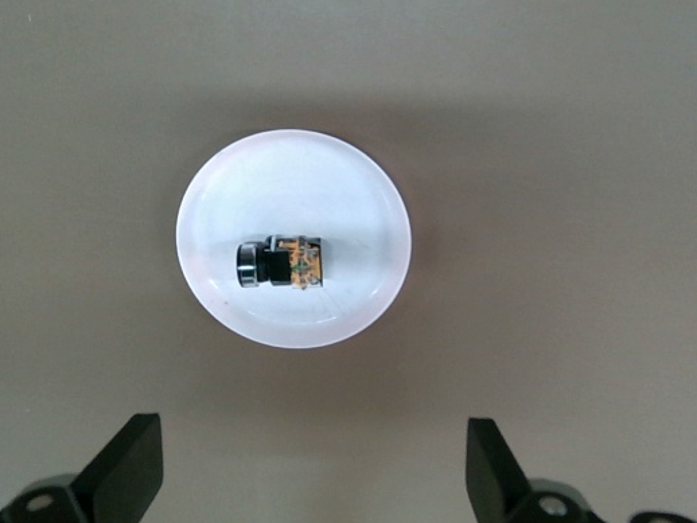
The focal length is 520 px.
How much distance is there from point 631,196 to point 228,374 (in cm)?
37.9

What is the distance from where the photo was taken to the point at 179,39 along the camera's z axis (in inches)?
14.61

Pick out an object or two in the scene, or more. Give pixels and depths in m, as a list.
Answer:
- switch (281, 264): 0.405 m
- plate (350, 199): 0.415 m

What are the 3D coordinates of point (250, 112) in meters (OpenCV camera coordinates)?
(-0.074, -0.113, 0.391)

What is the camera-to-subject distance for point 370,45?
37.2 centimetres

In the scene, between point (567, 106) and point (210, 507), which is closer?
point (567, 106)

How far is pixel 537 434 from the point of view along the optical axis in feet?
1.659

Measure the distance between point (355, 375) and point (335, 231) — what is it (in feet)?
0.463

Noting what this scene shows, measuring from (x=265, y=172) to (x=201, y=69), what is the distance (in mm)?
89

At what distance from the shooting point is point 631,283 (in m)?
0.444

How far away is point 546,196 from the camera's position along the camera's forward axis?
1.362 ft

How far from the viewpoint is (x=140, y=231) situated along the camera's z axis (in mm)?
429

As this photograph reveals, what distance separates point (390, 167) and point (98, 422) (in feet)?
1.208

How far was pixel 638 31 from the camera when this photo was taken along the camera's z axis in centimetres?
36.7

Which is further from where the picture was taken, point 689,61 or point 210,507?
point 210,507

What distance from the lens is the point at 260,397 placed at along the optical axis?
490 millimetres

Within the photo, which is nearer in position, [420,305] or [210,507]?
[420,305]

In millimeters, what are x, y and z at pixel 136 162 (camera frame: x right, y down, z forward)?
(-166, -78, 406)
